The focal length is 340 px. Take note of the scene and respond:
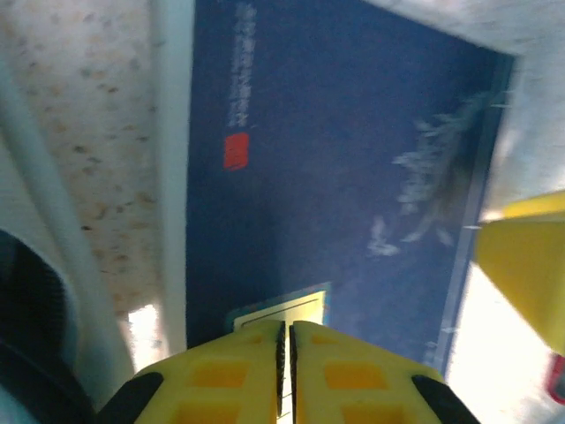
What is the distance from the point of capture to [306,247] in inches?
4.36

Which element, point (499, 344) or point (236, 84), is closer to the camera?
point (236, 84)

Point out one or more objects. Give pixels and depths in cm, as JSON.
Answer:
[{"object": "cover", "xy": [335, 158], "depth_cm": 10.9}]

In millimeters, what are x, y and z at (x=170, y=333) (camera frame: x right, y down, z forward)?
(-35, 38, 106)

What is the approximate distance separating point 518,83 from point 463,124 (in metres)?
0.043

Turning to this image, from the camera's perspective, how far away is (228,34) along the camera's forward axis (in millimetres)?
87

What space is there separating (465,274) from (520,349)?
10.6cm

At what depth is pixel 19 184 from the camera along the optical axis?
6.9 cm

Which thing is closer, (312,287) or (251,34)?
(251,34)

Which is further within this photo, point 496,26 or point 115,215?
point 496,26

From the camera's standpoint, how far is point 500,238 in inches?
4.03

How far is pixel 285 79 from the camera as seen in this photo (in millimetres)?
96

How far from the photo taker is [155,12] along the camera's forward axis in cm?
8.3

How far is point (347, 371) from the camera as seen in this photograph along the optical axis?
69mm

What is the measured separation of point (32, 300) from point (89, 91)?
0.049 m

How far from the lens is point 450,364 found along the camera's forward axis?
18.1cm

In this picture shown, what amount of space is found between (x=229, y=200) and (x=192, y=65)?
0.118ft

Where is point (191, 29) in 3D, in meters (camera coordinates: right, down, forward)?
(-0.023, -0.046, 0.087)
